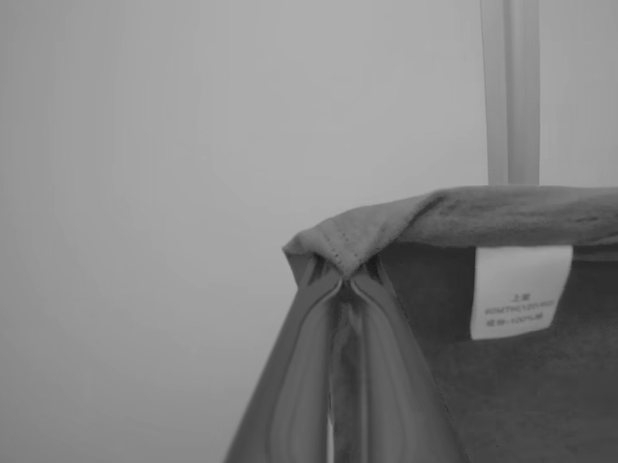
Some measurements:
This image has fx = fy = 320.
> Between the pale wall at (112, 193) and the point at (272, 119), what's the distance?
19.6 cm
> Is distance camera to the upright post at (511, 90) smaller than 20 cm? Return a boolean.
false
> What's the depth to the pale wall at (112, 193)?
35.7 cm
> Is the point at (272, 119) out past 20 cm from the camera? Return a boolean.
true
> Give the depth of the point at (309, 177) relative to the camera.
36.4 cm
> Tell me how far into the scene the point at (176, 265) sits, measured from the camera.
38.5 cm
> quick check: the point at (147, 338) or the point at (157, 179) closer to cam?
the point at (157, 179)
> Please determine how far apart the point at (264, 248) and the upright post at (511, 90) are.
35.4 cm
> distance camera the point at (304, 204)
37.2 cm
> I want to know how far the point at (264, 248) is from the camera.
38.6 cm
